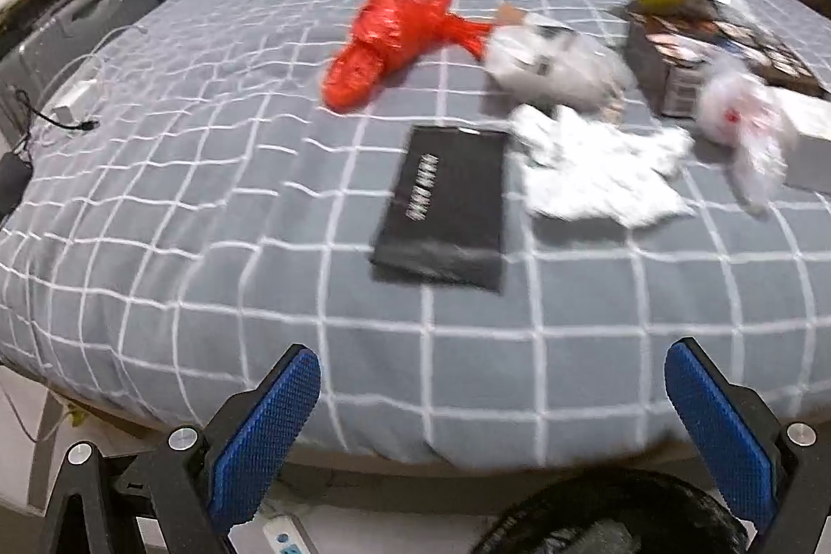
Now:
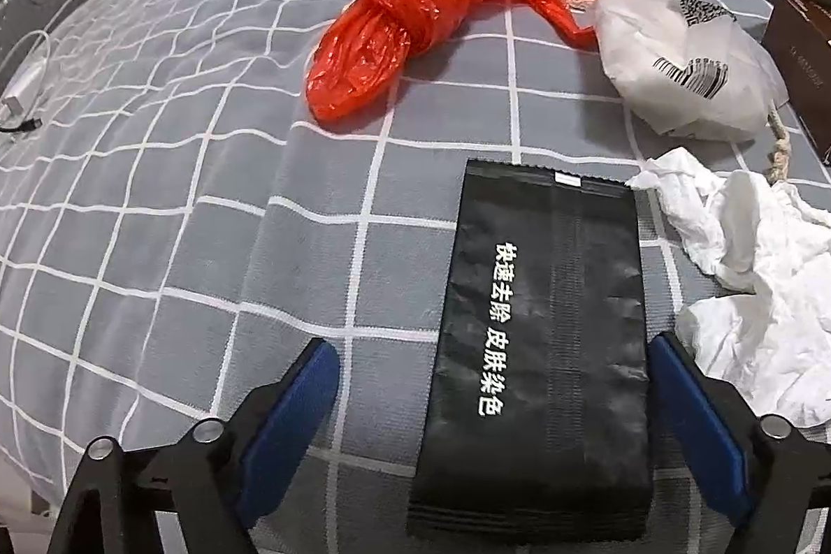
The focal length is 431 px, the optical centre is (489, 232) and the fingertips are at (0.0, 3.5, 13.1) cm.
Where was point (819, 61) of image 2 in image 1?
[646, 51]
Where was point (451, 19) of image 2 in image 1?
[408, 52]
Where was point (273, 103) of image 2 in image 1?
[299, 102]
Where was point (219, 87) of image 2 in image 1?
[261, 94]
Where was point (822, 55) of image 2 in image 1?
[646, 46]
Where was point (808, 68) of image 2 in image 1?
[642, 57]
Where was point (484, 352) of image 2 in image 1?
[412, 195]
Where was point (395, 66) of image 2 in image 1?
[374, 77]
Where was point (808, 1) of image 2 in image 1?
[649, 15]
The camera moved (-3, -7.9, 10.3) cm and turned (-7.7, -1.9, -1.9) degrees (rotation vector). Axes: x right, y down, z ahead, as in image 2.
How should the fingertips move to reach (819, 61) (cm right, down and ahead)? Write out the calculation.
Same point in image 1: (646, 51)
Lens distortion: too large to triangulate
Depth by eye ≈ 14.7 cm
Right of the camera ≈ 15.6 cm
Down from the camera ≈ -8.1 cm
Offset = (right, down, depth) − fingertips = (15.6, -8.1, 14.7) − (0.0, 3.5, 13.1) = (15.6, -11.6, 1.6) cm
Between the fingers? no
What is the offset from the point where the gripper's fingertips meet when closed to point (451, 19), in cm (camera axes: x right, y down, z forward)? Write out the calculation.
Same point in image 1: (408, 52)
Lens distortion: too large to triangulate
Depth by eye ≈ 16.3 cm
Right of the camera ≈ -1.6 cm
Down from the camera ≈ -8.9 cm
Offset = (right, down, depth) − fingertips = (-1.6, -8.9, 16.3) − (0.0, 3.5, 13.1) = (-1.6, -12.4, 3.2) cm
Between the fingers? no
